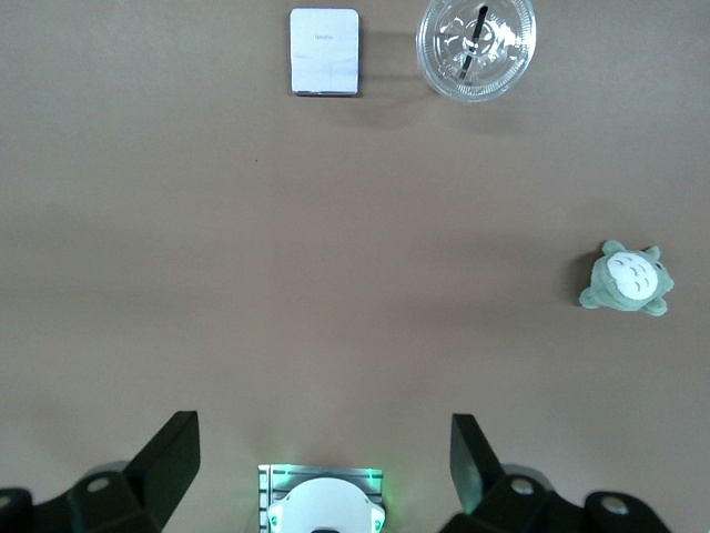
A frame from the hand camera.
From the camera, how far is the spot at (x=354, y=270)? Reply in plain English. The depth of the spot at (x=354, y=270) is 570 mm.
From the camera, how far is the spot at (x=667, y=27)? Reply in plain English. The depth of the spot at (x=667, y=27) is 482 mm.
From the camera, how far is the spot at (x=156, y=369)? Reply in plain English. The depth of the spot at (x=156, y=369) is 614 mm.
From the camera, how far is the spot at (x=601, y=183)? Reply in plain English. The depth of the spot at (x=601, y=183) is 538 mm.
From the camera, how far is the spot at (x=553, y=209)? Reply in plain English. The depth of the spot at (x=553, y=209) is 549 mm.
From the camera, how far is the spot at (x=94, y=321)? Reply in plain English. The depth of the spot at (x=94, y=321) is 588 mm.
